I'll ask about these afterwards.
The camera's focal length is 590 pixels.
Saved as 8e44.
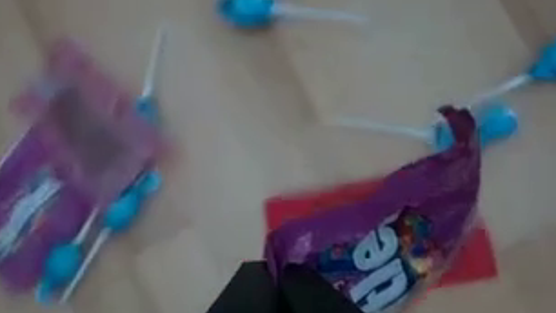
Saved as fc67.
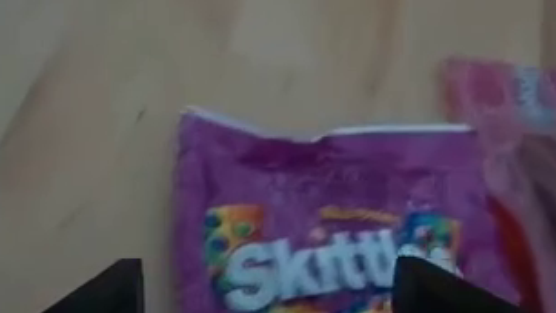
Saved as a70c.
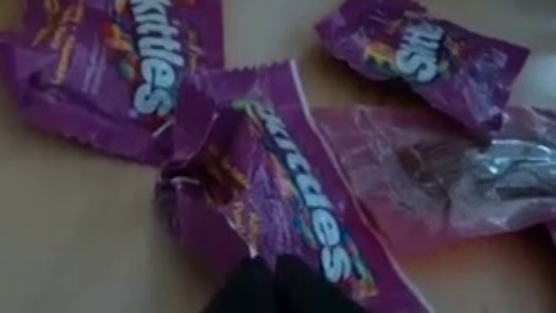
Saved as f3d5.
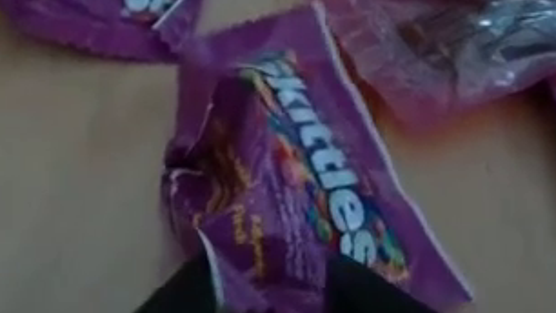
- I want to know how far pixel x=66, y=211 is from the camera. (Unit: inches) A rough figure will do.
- roughly 5 inches
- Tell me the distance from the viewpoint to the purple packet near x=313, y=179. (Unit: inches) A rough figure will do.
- roughly 4 inches
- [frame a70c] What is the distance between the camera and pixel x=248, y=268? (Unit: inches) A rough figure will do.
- roughly 4 inches
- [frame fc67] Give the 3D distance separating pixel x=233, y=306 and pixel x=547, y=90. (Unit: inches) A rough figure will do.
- roughly 5 inches
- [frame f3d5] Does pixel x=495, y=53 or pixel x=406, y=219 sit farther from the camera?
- pixel x=495, y=53
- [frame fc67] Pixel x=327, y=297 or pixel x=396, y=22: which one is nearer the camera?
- pixel x=327, y=297
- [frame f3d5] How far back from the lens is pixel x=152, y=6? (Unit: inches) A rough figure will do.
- roughly 6 inches
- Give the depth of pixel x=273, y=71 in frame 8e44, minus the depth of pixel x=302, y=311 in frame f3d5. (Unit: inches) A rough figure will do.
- 10 inches
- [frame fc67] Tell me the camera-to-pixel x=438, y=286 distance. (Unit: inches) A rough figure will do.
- roughly 4 inches
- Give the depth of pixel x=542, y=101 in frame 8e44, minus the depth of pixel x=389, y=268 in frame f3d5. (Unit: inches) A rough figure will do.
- 8 inches
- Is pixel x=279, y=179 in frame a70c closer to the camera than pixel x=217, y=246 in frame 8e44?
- yep
